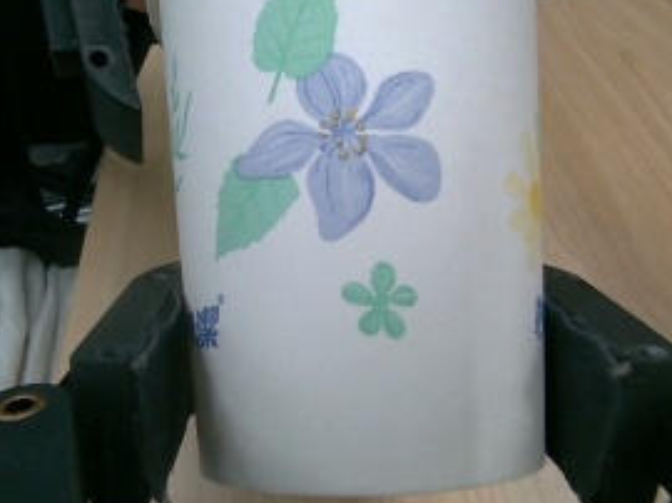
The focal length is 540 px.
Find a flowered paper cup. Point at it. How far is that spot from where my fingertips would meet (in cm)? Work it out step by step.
Where the fingertips would meet: at (349, 302), depth ~ 11.2 cm
Flowered paper cup: at (354, 105), depth ~ 6.9 cm
Forward = object depth - fingertip depth = 6.9 - 11.2 = -4.3 cm
Right of the fingertips ~ -0.3 cm
Down from the fingertips ~ -2.8 cm
Distance = sqrt(forward**2 + right**2 + down**2) = sqrt((-4.3)**2 + (-0.3)**2 + (-2.8)**2) = 5.1 cm
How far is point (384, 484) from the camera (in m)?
0.070
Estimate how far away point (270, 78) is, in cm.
7.0
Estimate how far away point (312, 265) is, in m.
0.071
